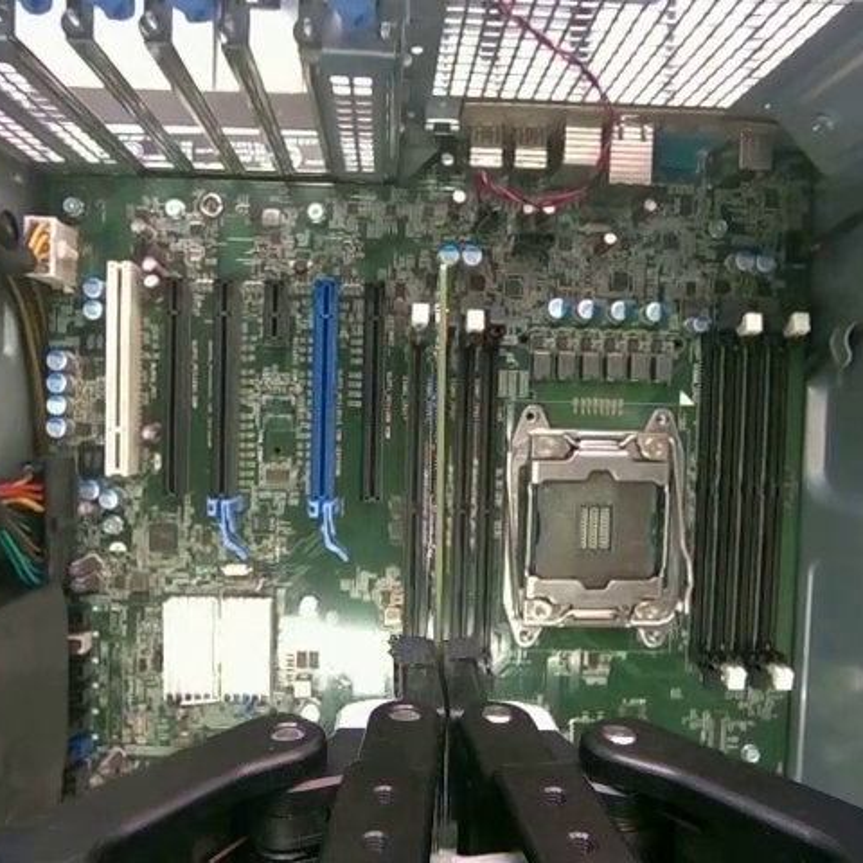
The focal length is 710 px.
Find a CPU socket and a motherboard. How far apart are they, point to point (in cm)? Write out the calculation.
CPU socket: pixel (597, 543), depth ≈ 30.3 cm
Motherboard: pixel (365, 414), depth ≈ 29.9 cm
Difference in the image plane ≈ 11.3 cm
Depth difference = 30.3 - 29.9 = 0.4 cm
Straight-line distance = √(difference in the image plane² + depth difference²) = √(11.3² + 0.4²) = 11.3 cm
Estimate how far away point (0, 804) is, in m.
0.23
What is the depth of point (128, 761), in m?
0.30
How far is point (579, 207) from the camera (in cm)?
30.1
